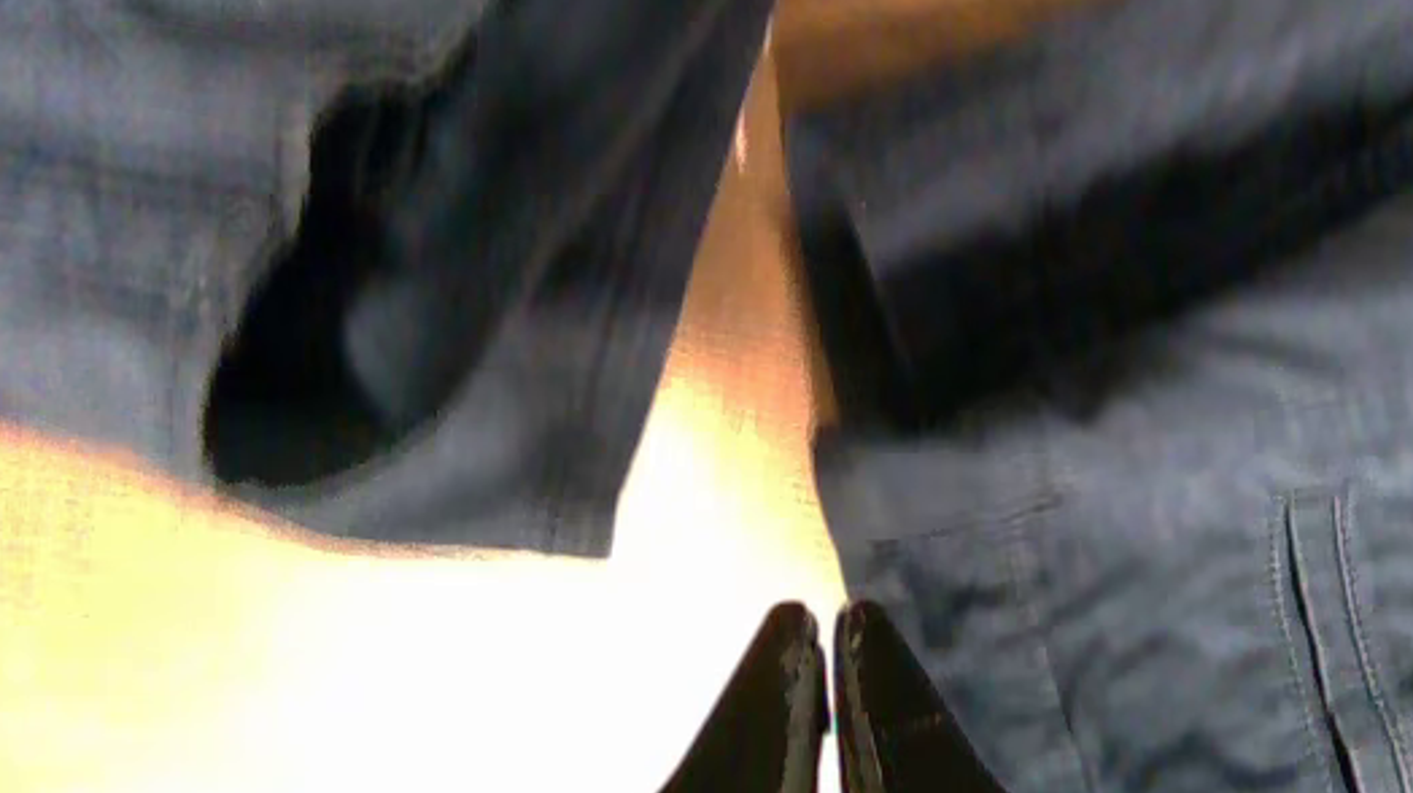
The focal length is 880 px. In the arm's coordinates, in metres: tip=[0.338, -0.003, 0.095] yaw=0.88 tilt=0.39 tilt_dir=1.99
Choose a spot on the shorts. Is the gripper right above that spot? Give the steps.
Shorts: at (1255, 470)
Spot straight below the gripper: (739, 435)
Gap right in the image: about 0.130 m
Gap up in the image: about -0.012 m
Image right, in the arm's axes = (cos(yaw), sin(yaw)) = (cos(0.88), sin(0.88)) = (0.637, 0.771)
Image up, in the arm's axes = (-sin(yaw), cos(yaw)) = (-0.771, 0.637)
Move = gap right * image right + gap up * image up = 0.130 * (0.637, 0.771) + (-0.012) * (-0.771, 0.637) = (0.092, 0.093) m
Target = tip + move = (0.338, -0.003) + (0.092, 0.093) = (0.430, 0.090) m
Distance to move = sqrt(0.092^2 + 0.093^2) = 0.131 m
Lined up (within 0.02 m)? 0.131 >= 0.02, so no
